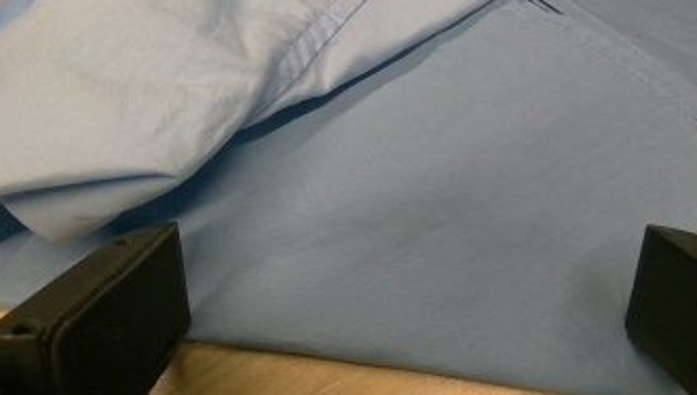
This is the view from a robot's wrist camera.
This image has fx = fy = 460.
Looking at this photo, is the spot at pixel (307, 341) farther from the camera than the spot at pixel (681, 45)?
no

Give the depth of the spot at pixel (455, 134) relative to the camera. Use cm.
~13.2 centimeters

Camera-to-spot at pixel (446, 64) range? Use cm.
~13.7 centimeters

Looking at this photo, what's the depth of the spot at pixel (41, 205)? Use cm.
~9.5 centimeters

